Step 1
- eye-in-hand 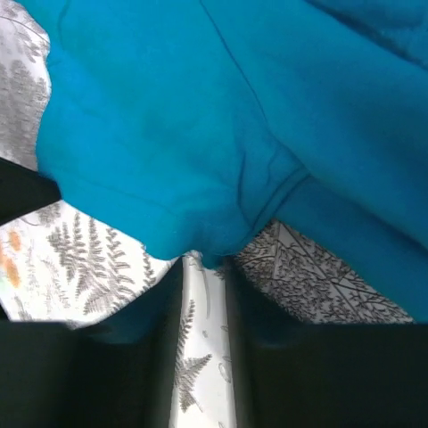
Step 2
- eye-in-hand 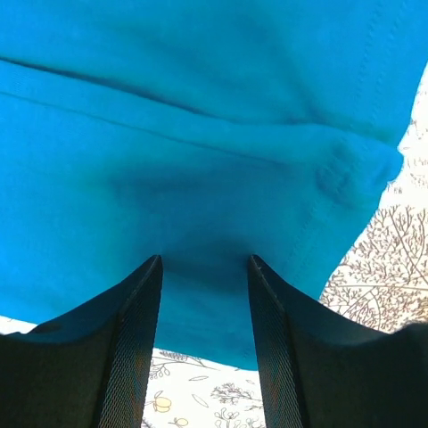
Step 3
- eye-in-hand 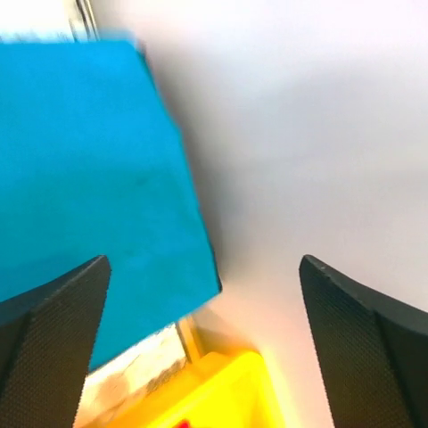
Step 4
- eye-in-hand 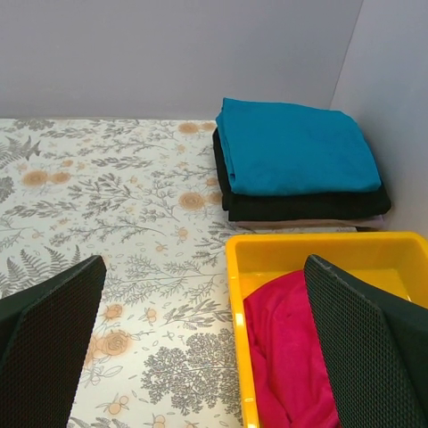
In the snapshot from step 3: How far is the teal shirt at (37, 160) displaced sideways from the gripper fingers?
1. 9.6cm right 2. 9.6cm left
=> 2
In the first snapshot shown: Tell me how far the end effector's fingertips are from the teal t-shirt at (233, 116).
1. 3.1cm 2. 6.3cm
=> 2
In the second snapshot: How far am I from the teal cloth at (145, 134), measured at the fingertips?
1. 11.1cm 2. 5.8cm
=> 2
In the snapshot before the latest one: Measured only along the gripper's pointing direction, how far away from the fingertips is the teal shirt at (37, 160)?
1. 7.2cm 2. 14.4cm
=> 1
